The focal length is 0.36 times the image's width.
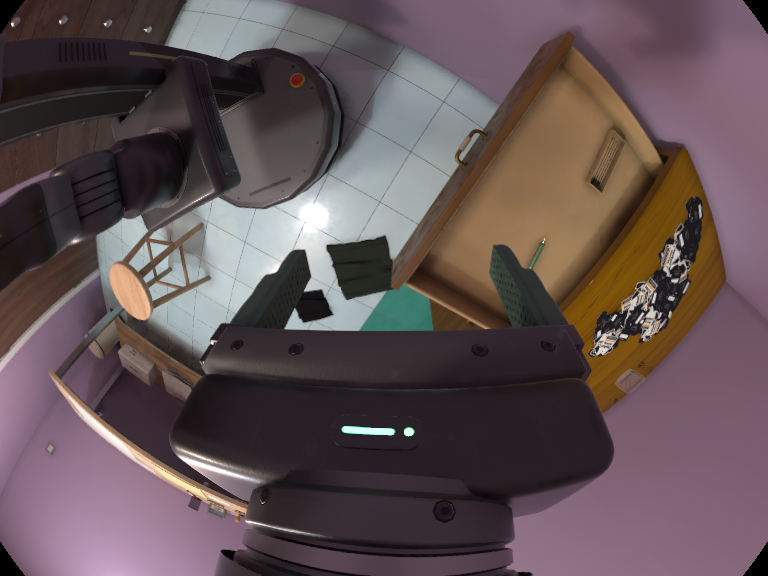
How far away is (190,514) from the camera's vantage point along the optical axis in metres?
1.17

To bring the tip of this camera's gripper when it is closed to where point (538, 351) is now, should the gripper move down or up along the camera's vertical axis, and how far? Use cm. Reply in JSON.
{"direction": "down", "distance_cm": 3.4}

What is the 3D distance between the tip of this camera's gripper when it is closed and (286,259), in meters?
0.07

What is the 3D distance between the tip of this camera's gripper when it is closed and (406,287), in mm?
1101

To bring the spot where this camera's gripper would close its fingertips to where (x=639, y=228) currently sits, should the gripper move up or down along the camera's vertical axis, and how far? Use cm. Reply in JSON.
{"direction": "up", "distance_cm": 7.8}

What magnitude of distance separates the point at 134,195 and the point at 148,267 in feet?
2.67

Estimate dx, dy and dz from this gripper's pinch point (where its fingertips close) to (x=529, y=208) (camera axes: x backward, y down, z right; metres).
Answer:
(-0.236, -0.114, 0.230)

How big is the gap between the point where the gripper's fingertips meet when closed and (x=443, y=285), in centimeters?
33.7

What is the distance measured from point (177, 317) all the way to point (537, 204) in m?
2.00

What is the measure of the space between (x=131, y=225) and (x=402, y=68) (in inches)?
66.18

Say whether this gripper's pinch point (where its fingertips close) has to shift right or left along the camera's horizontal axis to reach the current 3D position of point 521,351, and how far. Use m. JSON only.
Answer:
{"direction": "right", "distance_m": 0.028}

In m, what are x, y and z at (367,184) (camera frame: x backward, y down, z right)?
(-1.027, -0.402, -0.064)

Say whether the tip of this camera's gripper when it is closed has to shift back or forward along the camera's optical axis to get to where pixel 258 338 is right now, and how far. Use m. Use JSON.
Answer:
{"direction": "back", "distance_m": 0.084}

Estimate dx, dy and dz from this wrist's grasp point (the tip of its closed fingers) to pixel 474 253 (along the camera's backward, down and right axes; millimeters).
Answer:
(-287, -42, 144)

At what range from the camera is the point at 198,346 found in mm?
1616

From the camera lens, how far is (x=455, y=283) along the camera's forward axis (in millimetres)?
482

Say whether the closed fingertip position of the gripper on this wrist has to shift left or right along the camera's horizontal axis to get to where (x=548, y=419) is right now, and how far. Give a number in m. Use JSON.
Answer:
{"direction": "right", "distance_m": 0.027}

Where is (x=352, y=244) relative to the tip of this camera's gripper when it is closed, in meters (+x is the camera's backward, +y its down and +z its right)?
(-0.984, -0.166, -0.140)

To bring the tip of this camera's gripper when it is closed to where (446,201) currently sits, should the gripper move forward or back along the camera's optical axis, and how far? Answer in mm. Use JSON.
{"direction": "forward", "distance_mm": 193}

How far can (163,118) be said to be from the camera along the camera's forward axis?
325 mm
